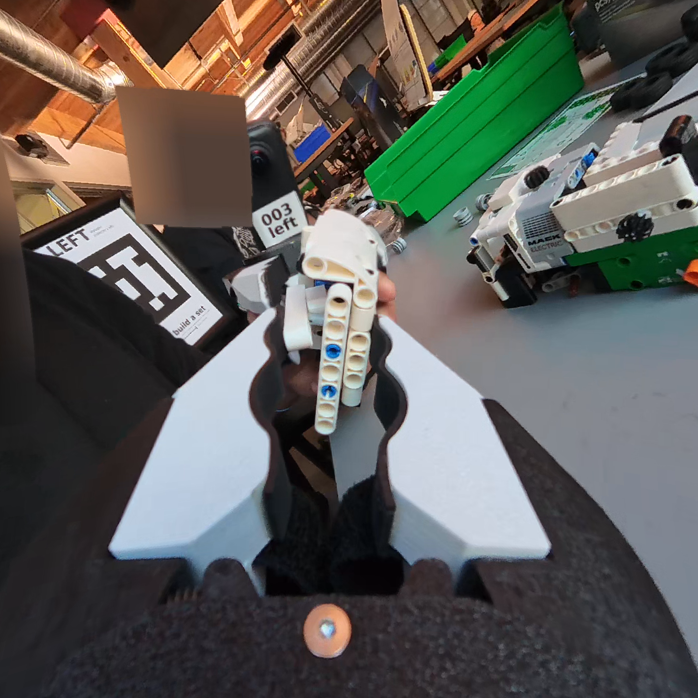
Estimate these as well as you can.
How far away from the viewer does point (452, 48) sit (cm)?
400.7 cm.
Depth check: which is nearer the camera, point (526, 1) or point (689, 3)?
Point (689, 3).
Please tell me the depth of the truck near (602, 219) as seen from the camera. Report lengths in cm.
20.2 cm.
